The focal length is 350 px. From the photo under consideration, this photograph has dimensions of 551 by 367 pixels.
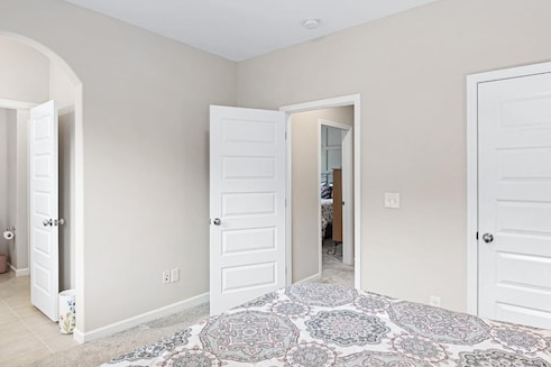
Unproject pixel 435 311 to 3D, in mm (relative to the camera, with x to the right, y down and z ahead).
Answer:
(775, 619, 1697)

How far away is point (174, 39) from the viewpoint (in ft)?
11.2

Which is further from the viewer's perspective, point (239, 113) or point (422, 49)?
point (239, 113)

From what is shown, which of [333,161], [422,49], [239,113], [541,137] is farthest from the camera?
[333,161]

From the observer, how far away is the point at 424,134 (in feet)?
9.01

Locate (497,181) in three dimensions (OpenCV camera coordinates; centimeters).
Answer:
(154, -2, 244)

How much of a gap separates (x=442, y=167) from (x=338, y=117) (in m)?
2.43

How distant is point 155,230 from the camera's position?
3.27 metres

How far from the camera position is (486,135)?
247cm

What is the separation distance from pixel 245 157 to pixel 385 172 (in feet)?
4.39

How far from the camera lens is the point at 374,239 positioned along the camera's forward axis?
3.04 metres

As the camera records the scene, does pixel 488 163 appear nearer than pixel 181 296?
Yes

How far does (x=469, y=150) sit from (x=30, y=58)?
4.24 m

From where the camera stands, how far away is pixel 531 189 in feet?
7.61

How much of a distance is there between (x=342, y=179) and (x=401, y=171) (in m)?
2.32

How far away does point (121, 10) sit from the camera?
9.28 feet

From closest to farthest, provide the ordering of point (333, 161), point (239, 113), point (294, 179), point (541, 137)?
point (541, 137) → point (239, 113) → point (294, 179) → point (333, 161)

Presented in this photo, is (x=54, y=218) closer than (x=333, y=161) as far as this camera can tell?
Yes

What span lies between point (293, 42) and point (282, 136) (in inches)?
36.6

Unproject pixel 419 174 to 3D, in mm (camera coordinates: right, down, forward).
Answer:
(1131, -70, 2774)

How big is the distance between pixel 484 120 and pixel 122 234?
2.97 metres

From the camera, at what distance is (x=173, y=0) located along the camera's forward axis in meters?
2.67

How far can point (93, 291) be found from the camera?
2.82 meters
